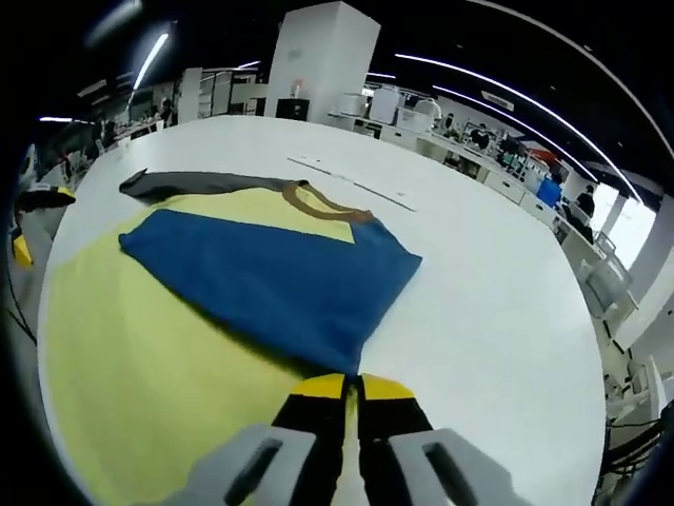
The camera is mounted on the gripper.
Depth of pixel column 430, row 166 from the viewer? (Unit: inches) ~26.4in
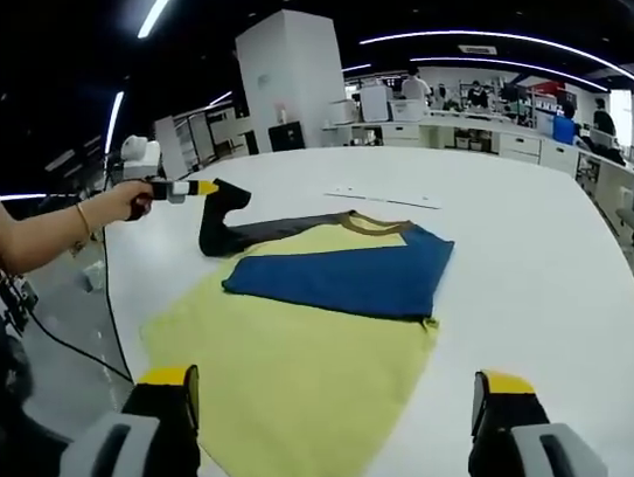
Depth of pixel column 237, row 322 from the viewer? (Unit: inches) ~11.6in
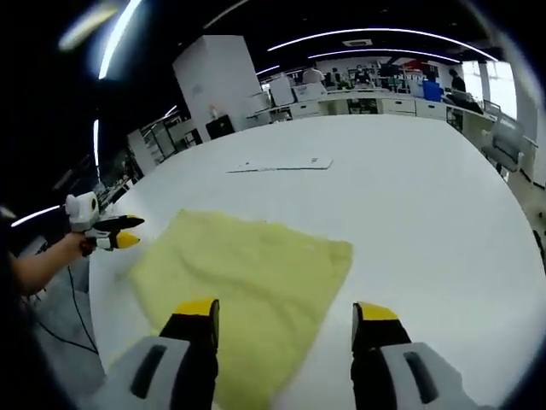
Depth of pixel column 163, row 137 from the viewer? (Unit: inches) ~191.7in
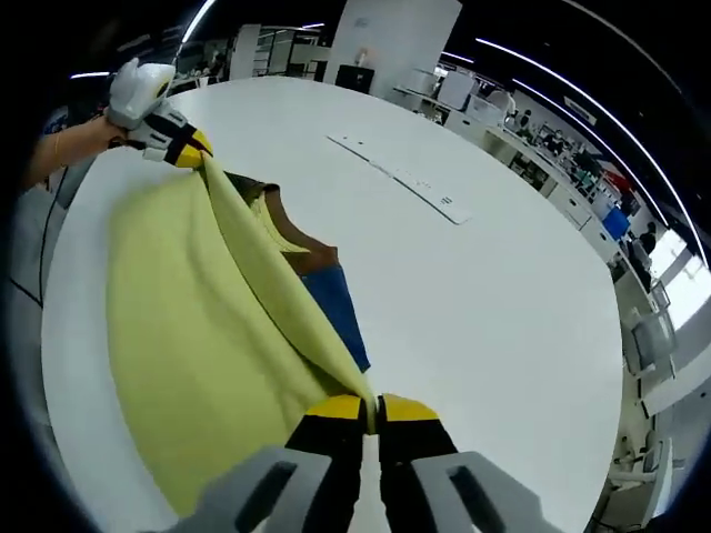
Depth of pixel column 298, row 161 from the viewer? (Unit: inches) ~11.4in
